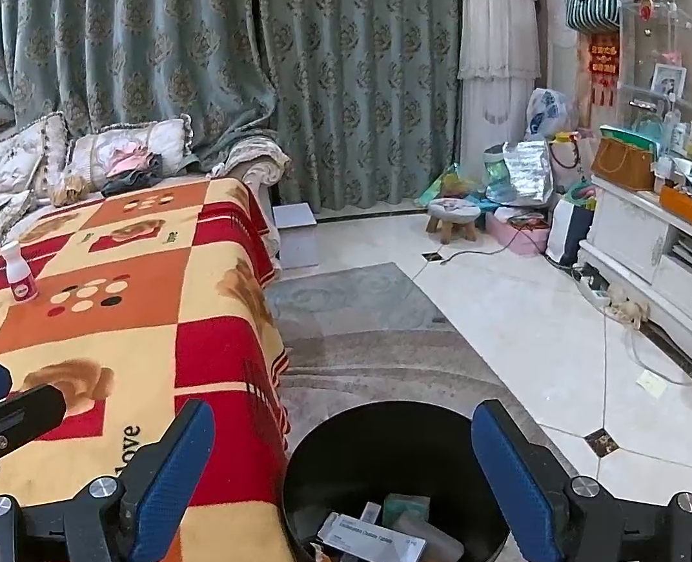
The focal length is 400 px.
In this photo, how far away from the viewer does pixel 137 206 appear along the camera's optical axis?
971 millimetres

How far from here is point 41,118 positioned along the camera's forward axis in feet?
5.107

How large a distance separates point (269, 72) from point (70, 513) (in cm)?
216.0

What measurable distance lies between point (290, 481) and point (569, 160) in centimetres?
195.7

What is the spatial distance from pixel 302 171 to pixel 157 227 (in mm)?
1489

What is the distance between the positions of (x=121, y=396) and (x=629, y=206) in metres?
1.682

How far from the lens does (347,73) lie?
2042 millimetres

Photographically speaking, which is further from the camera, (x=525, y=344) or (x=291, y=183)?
(x=291, y=183)

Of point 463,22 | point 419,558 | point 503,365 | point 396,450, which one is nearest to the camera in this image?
point 419,558

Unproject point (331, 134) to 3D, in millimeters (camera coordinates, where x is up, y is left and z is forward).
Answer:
(834, 79, 2160)

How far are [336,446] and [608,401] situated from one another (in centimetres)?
98.6

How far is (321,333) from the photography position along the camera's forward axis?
4.187ft

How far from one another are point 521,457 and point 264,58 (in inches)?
85.25

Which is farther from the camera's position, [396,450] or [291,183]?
[291,183]

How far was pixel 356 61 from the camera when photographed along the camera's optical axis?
79.07 inches

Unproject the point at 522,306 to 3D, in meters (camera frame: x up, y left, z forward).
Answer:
(-0.092, -0.671, 1.410)

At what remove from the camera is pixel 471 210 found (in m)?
1.896

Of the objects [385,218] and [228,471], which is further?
[385,218]

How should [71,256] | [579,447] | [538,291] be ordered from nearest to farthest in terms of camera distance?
[71,256] → [579,447] → [538,291]

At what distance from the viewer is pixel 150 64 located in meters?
1.626

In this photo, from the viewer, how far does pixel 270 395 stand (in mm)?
434

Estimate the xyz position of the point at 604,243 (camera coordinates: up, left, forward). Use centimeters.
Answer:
(17.4, -110.9, 144.8)

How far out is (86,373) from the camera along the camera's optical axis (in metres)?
0.389
